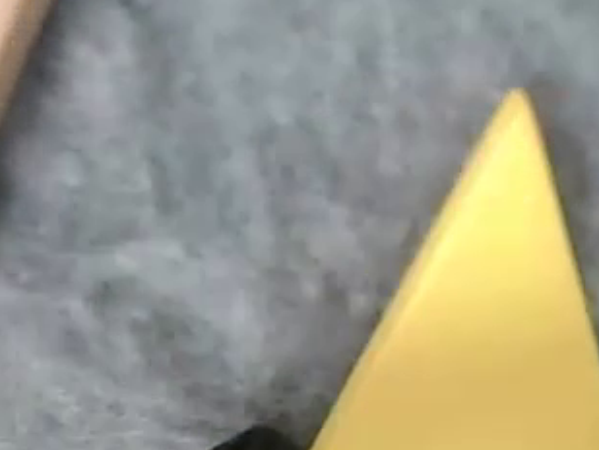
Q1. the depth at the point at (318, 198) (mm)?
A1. Roughly 100 mm.

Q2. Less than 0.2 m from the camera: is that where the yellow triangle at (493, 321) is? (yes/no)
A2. yes

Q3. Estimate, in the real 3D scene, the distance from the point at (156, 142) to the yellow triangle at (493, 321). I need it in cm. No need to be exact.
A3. About 4 cm apart.

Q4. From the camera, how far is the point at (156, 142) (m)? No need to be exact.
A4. Its depth is about 0.10 m.

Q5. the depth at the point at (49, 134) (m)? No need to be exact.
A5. That's 0.10 m.

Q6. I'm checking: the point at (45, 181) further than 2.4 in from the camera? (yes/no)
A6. yes

